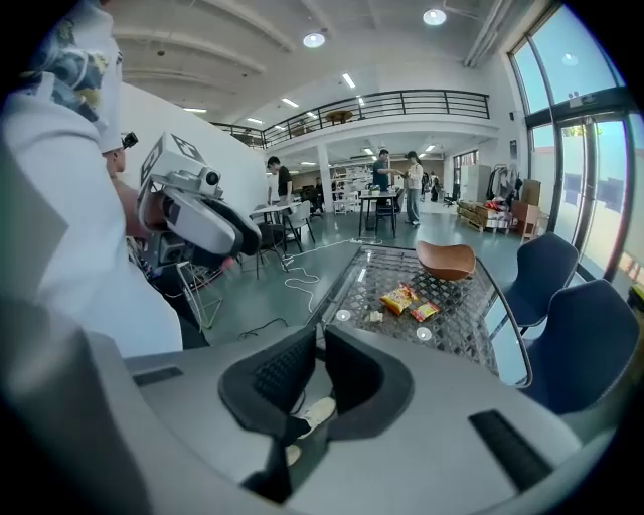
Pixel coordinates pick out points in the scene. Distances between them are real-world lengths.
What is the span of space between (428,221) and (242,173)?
14.543 ft

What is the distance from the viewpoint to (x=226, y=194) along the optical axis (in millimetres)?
2693

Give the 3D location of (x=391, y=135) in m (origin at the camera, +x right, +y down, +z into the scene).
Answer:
(1.987, -3.246, 3.306)

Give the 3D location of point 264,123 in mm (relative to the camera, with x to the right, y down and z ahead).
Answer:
(-1853, -4409, 4030)

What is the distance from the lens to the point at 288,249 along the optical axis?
2.665m

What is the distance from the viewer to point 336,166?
4.686 m

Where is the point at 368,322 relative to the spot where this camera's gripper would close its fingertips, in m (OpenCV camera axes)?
(0.145, 0.138, 0.286)

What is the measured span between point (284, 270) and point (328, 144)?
170.84 inches

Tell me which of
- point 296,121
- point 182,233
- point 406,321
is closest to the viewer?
point 182,233

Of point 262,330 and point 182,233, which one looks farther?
point 262,330

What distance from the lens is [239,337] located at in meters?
1.118

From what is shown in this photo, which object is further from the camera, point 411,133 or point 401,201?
point 411,133

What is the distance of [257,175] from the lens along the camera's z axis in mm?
3387

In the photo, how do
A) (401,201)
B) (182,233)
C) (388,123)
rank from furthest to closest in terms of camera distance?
(388,123)
(401,201)
(182,233)

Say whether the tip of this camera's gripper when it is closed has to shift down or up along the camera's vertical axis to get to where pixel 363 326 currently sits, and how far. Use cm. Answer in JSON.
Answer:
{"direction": "down", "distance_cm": 14.5}

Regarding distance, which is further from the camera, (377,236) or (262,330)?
(377,236)

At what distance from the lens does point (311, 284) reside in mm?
1705

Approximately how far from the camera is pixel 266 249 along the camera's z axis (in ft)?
6.266

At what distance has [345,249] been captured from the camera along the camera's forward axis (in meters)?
2.398

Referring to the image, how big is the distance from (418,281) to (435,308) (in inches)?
5.82

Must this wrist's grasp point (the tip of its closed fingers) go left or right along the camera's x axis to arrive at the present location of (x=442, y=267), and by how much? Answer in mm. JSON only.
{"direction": "right", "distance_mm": 489}

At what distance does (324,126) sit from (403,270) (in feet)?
18.534

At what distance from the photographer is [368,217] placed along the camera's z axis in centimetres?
321.9

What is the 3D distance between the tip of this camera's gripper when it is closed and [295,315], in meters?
1.324

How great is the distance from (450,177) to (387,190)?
313.3 centimetres

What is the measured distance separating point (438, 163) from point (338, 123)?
3.456m

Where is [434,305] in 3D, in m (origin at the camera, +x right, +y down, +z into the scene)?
(0.349, 0.157, 0.386)
